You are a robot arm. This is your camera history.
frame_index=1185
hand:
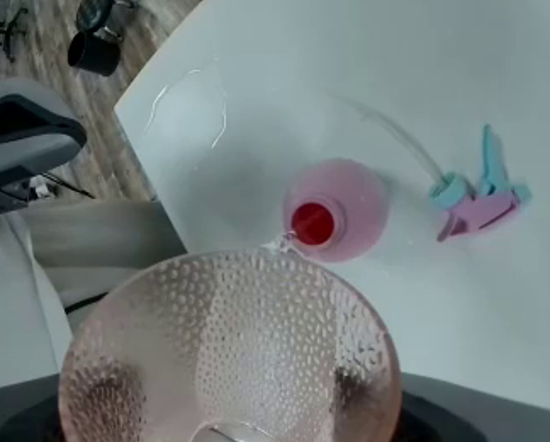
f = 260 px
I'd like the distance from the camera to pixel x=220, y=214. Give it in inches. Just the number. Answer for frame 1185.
12.1

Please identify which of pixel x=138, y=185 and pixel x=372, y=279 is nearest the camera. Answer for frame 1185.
pixel x=372, y=279

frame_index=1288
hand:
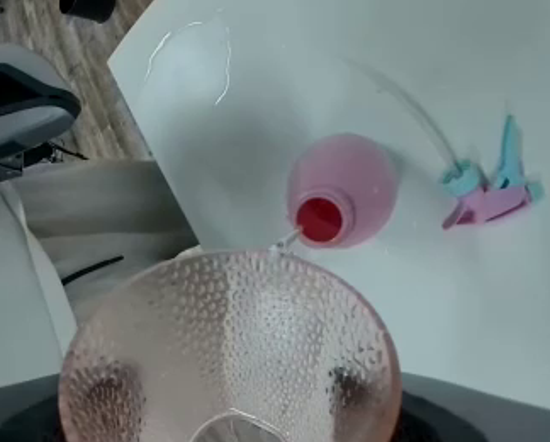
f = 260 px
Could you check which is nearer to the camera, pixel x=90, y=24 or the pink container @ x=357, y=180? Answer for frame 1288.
pink container @ x=357, y=180

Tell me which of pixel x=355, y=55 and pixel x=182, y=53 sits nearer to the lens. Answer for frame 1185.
pixel x=355, y=55

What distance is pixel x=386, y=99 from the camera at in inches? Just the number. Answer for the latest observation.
8.4

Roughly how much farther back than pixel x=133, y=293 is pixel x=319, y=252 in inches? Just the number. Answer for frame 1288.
7.8

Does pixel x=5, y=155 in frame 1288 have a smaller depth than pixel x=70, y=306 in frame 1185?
yes

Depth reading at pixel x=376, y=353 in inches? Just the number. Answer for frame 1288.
2.8

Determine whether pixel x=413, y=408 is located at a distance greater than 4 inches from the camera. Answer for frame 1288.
no

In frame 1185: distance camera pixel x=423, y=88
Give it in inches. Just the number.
8.5

